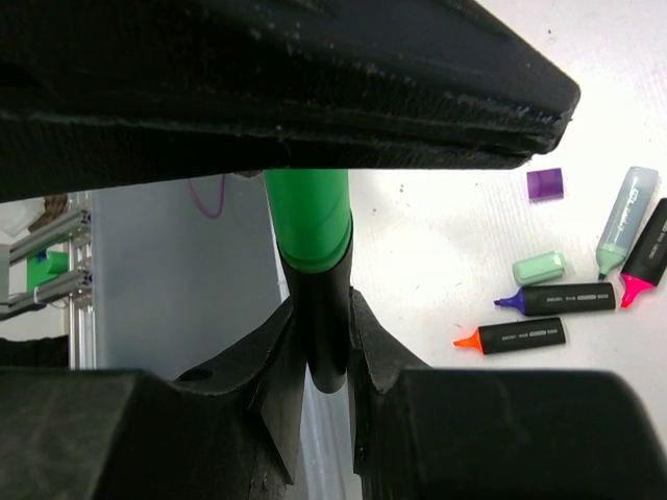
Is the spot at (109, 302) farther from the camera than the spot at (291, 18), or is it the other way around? The spot at (109, 302)
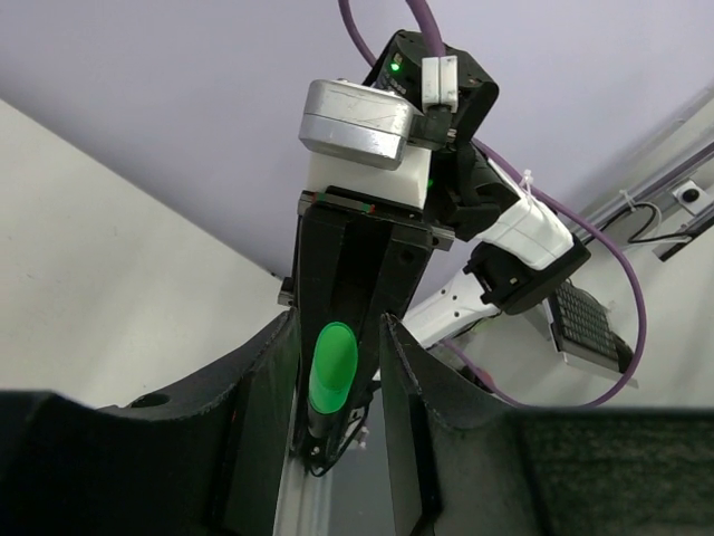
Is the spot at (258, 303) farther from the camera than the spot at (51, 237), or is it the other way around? The spot at (258, 303)
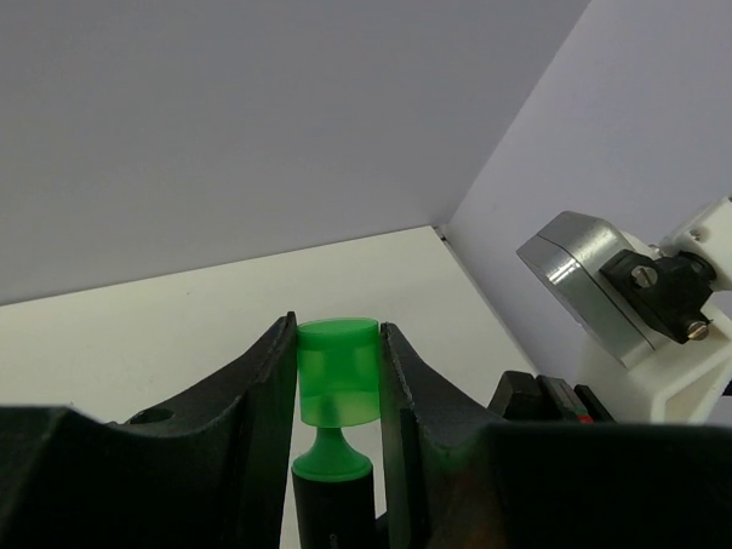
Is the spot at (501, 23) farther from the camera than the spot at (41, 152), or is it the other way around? The spot at (501, 23)
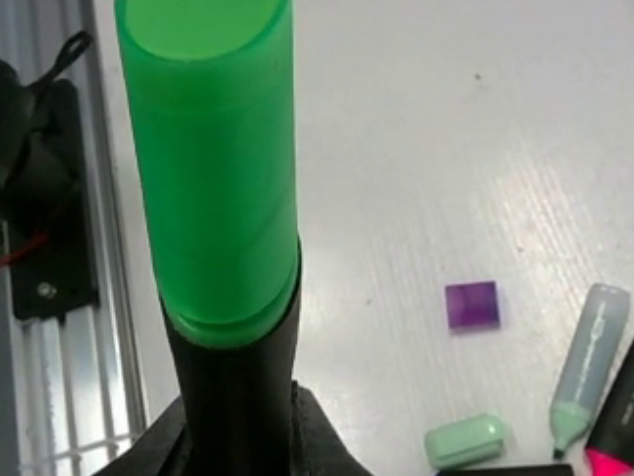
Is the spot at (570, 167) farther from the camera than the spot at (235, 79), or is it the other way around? The spot at (570, 167)
